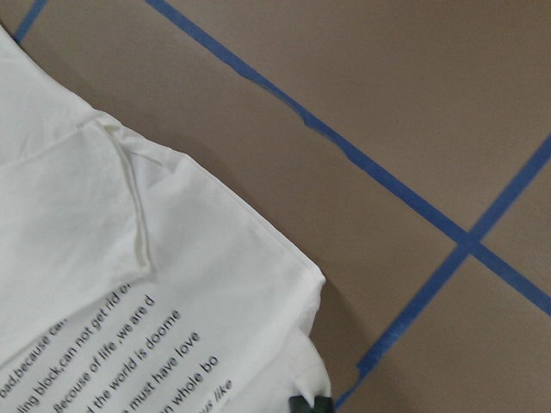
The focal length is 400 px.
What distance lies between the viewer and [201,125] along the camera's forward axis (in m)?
0.314

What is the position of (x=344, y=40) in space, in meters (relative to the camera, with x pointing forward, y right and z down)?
(0.295, 0.050, -0.122)

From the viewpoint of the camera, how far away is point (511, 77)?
27.1 centimetres

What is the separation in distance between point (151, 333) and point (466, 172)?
0.257m

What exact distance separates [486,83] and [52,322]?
375 millimetres

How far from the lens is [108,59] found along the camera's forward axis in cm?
33.2

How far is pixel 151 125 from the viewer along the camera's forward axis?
0.322 meters

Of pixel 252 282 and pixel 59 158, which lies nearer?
pixel 252 282

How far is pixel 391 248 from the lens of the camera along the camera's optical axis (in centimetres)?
28.3

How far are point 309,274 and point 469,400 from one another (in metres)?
0.137

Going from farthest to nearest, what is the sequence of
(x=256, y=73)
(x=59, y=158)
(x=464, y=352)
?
(x=59, y=158) > (x=256, y=73) > (x=464, y=352)

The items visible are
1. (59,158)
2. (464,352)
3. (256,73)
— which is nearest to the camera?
(464,352)

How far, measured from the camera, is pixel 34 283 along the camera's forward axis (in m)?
0.326

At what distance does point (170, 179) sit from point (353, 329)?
0.177 metres

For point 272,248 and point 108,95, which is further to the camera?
point 108,95

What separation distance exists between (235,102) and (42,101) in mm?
166

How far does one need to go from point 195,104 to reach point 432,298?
0.229 metres

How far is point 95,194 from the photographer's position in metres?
0.320

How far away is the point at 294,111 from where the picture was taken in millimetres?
300

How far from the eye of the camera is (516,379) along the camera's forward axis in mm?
265

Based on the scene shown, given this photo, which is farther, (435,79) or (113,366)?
(113,366)

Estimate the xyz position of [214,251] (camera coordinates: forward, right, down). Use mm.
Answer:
(299, -46, 35)

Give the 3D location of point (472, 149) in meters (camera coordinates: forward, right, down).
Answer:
(0.275, 0.135, -0.039)
